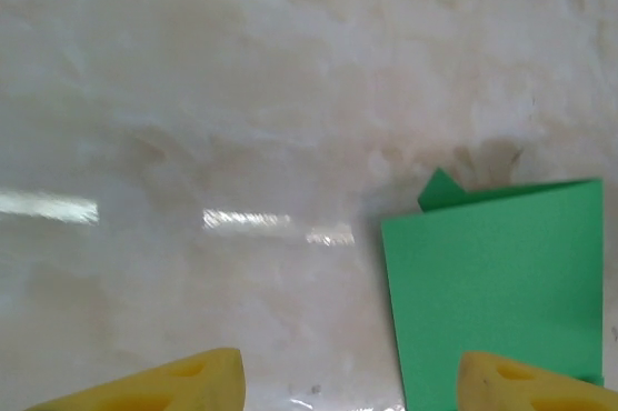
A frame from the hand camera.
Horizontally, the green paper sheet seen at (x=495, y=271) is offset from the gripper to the right.
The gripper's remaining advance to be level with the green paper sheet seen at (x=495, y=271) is 9.2 centimeters.
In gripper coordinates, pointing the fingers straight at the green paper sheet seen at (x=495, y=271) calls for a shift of 6.3 centimeters to the right and 3.6 centimeters down.
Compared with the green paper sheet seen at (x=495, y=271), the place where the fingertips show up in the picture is lower.
